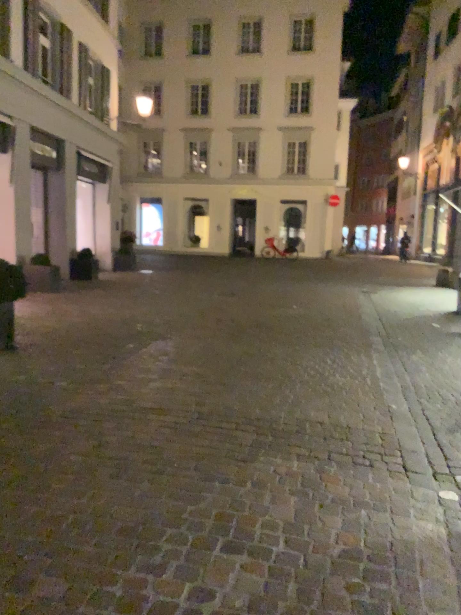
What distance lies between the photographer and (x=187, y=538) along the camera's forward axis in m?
2.25

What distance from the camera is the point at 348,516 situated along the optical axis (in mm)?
2488

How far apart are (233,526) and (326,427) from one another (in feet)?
4.59

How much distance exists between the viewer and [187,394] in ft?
13.5

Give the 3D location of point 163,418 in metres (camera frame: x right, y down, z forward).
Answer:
(-0.47, 0.82, 3.62)

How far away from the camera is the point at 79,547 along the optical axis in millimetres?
2176

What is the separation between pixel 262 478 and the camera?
2820 mm

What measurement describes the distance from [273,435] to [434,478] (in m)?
1.00

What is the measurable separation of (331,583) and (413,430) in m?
1.85

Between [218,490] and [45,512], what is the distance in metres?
0.85

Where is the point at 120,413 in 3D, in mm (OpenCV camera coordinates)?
(-786, 806, 3693)

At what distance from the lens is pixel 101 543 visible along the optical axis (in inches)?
87.0

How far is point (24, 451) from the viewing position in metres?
3.08

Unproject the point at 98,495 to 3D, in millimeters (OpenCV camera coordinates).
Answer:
(-661, 978, 2594)

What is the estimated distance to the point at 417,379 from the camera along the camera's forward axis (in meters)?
4.79

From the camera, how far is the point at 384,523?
245 cm
